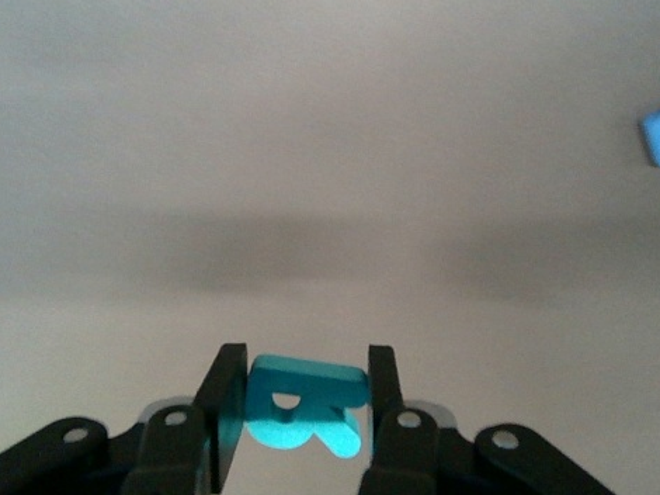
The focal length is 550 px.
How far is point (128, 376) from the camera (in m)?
0.286
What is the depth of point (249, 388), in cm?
14.3
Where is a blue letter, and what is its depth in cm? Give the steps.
Location: (327, 387)
Opposite edges: (245, 397), (348, 412)
Span in pixels = sqrt((348 - 245)**2 + (412 - 397)**2) = 104 px
Real span ~ 2.8 cm
Depth = focal length * real span / span in pixels = 550 * 2.8 / 104 = 14.8 cm
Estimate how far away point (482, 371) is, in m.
0.265
